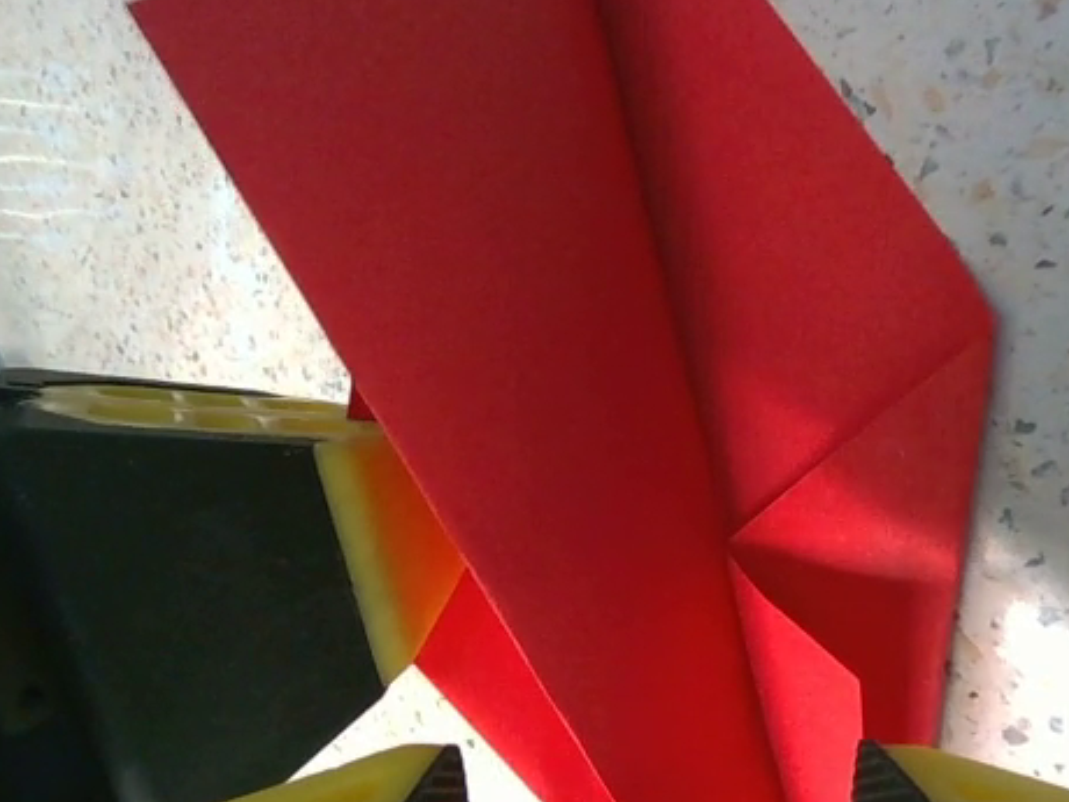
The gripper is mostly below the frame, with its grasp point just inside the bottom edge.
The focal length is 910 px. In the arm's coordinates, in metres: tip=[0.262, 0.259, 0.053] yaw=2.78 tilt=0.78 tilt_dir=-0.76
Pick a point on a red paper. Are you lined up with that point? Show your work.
Red paper: at (661, 338)
Going straight down, the gripper lands at: (872, 659)
Offset right in the picture ≈ -0.032 m
Offset up in the picture ≈ 0.043 m
Picture right, in the arm's axes = (cos(yaw), sin(yaw)) = (cos(2.78), sin(2.78)) = (-0.935, 0.354)
Picture up, in the arm's axes = (-sin(yaw), cos(yaw)) = (-0.354, -0.935)
Move = offset right · picture right + offset up · picture up = -0.032 · (-0.935, 0.354) + 0.043 · (-0.354, -0.935) = (0.015, -0.052) m
Target = tip + move = (0.262, 0.259) + (0.015, -0.052) = (0.277, 0.207) m
Length of the move = √(0.015² + (-0.052)²) = 0.054 m
Lined up (within 0.02 m)? 0.054 ≥ 0.02, so no
